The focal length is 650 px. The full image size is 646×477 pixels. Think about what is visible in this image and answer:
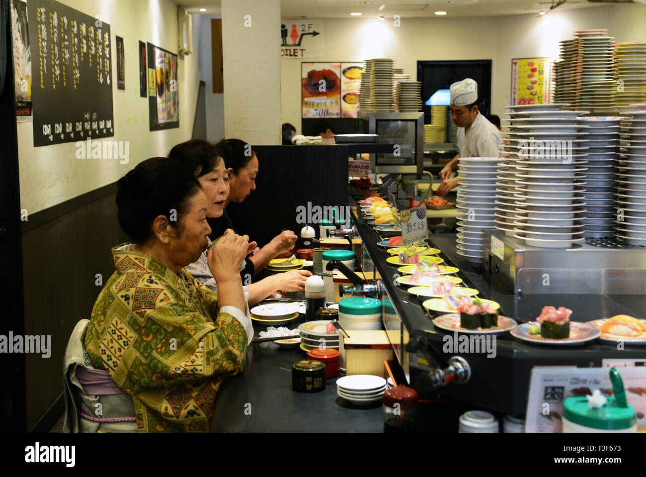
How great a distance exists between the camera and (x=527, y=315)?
68.4 inches

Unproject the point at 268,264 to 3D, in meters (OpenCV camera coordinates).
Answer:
(-0.33, 0.15, 3.89)

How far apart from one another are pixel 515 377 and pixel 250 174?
285 cm

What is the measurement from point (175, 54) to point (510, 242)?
8078 millimetres

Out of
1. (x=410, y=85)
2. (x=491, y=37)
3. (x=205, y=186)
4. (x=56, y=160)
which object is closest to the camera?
(x=205, y=186)

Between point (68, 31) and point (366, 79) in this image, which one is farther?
point (366, 79)

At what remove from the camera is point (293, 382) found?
1993mm

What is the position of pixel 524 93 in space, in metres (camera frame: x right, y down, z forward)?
(3.15, -2.26, 10.17)

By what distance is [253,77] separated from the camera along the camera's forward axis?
512cm

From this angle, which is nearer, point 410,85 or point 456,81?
point 410,85

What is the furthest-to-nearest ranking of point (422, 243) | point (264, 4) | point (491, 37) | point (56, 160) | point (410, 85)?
1. point (491, 37)
2. point (410, 85)
3. point (264, 4)
4. point (56, 160)
5. point (422, 243)

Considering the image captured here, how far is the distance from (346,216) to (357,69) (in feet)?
21.0

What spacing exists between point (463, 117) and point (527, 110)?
151 inches

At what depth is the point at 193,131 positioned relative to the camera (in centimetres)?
1115

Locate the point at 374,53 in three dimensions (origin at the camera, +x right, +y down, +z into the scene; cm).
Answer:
(83, -298, 1049)

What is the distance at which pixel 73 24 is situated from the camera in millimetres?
4566

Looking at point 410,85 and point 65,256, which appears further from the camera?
point 410,85

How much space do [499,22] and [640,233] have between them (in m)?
9.13

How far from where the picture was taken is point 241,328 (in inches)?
79.5

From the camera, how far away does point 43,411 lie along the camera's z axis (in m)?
3.88

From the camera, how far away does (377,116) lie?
270 inches

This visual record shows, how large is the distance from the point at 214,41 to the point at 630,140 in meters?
11.1
